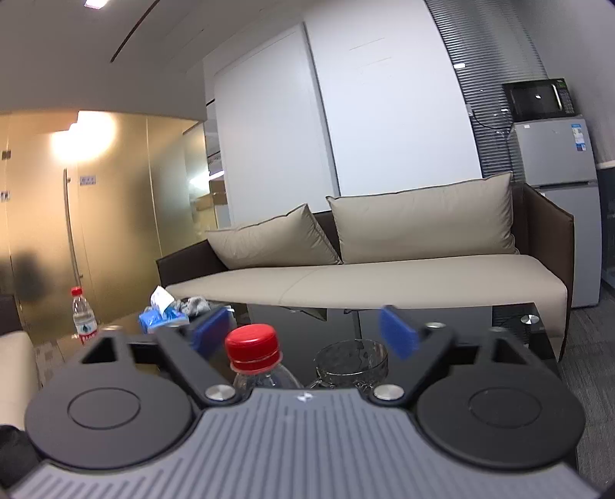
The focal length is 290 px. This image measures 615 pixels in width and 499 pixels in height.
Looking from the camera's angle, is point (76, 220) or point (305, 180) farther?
point (76, 220)

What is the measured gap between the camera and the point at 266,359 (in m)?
0.161

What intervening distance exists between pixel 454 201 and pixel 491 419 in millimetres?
1335

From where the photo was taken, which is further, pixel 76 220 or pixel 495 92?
pixel 76 220

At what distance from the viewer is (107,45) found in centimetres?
210.9

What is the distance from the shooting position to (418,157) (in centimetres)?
155.2

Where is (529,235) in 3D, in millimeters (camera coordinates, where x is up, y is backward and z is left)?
(46, -1093, -1097)

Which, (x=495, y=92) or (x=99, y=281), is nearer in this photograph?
(x=495, y=92)

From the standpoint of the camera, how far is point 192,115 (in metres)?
3.552

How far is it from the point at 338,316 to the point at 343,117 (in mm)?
1494

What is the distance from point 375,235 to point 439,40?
1.325 meters

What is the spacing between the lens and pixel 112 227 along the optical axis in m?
2.646

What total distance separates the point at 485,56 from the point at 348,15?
1.052 m

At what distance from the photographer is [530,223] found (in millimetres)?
1056

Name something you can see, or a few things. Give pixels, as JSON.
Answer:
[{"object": "blue tissue pack", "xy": [162, 319]}, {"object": "beige sofa", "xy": [384, 269]}, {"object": "microwave", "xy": [537, 99]}]

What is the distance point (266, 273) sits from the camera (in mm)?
1574

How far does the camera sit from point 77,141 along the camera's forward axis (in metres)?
2.226

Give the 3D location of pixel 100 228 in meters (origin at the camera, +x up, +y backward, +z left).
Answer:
(0.186, -2.516, 2.249)
